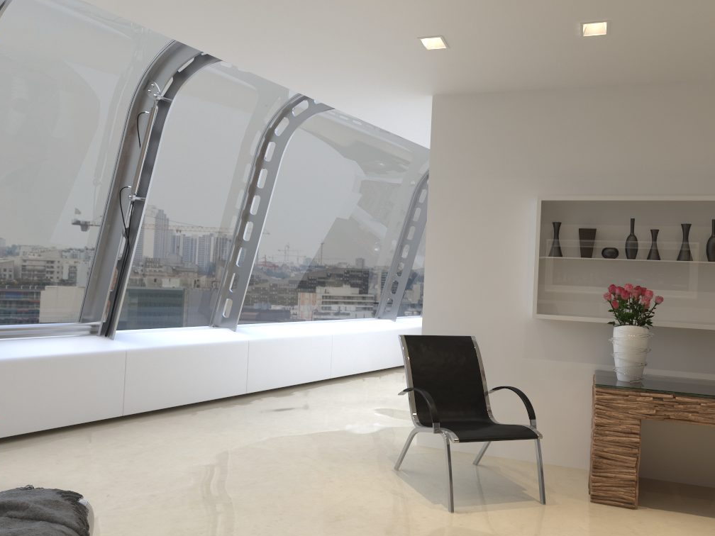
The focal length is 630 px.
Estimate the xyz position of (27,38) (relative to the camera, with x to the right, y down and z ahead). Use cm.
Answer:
(-236, -164, 449)

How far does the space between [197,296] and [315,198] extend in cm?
197

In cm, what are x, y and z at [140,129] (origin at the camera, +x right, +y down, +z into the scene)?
(-186, -118, 537)

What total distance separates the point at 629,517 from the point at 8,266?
480 cm

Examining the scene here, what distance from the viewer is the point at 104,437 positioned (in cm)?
498

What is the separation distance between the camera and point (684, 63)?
4229 millimetres

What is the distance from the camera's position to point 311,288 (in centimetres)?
830

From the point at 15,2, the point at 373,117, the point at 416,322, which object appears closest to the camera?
the point at 15,2

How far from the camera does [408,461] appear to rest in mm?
4717

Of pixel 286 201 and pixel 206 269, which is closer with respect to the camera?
pixel 206 269

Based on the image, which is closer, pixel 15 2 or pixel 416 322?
pixel 15 2

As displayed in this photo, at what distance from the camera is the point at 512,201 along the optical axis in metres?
4.98

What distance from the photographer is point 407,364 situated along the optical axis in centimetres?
446

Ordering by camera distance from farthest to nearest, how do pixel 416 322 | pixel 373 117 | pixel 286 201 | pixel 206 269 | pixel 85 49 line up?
pixel 416 322 > pixel 286 201 > pixel 206 269 > pixel 373 117 > pixel 85 49

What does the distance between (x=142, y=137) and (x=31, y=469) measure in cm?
273

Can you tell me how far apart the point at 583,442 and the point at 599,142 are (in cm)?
226

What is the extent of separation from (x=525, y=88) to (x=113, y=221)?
12.0ft

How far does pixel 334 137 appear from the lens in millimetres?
7504

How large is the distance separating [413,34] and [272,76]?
4.65ft

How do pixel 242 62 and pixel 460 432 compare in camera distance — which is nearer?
pixel 460 432

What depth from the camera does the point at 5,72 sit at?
451 centimetres

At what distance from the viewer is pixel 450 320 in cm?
512

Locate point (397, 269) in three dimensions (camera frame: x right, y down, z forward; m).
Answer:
(0.63, 0.02, 9.82)
